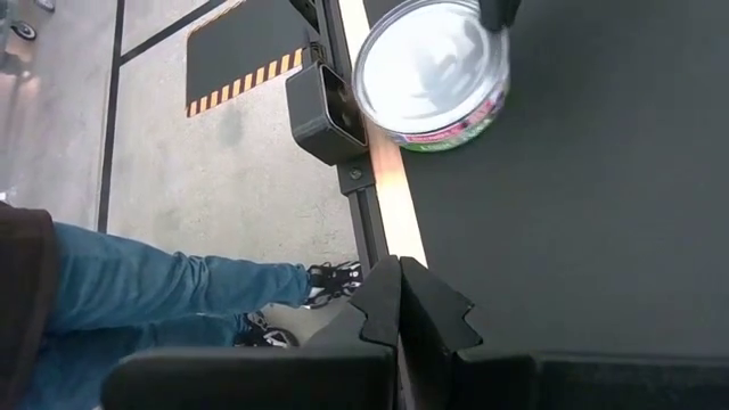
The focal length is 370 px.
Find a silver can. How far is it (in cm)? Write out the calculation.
Pixel: (431, 67)
Endpoints: (353, 75), (508, 75)
Size in pixels = 508 - 353 = 155 px
True size ≈ 8.6 cm
Distance = focal length * true size / size in pixels = 370 * 8.6 / 155 = 20.5 cm
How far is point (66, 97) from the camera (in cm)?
227.7
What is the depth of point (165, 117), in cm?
177.5
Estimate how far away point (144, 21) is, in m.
2.096
